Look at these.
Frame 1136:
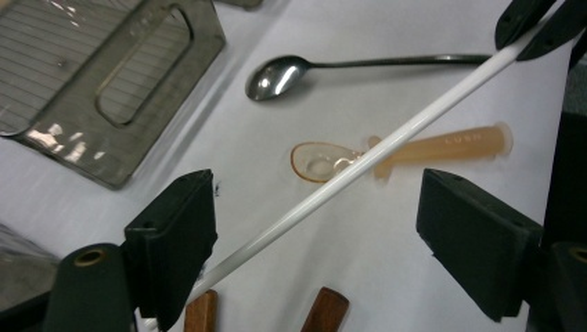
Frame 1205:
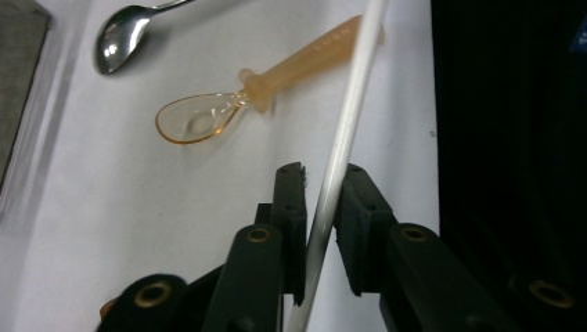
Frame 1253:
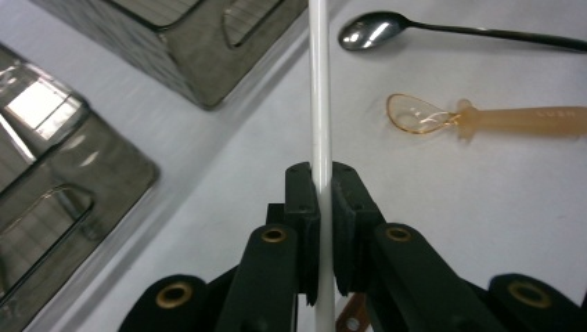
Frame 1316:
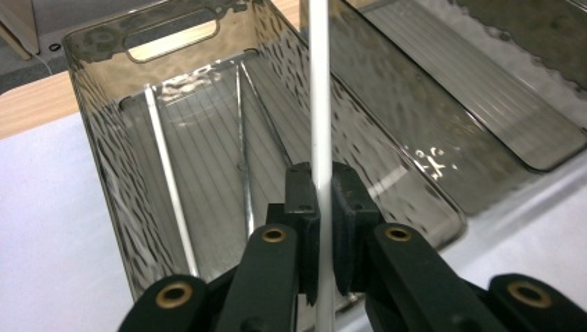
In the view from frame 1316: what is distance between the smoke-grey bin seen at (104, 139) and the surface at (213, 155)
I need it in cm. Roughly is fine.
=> 8 centimeters
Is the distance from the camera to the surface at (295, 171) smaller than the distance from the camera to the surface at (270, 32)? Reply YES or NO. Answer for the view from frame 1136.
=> YES
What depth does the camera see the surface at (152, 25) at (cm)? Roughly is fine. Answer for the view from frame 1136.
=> 18 centimeters
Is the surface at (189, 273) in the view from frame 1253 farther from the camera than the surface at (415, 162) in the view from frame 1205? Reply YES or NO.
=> YES
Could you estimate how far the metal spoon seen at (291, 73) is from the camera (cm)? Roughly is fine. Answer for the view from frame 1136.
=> 22 centimeters
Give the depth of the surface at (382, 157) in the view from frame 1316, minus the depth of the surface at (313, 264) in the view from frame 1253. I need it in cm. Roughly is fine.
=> 11 centimeters
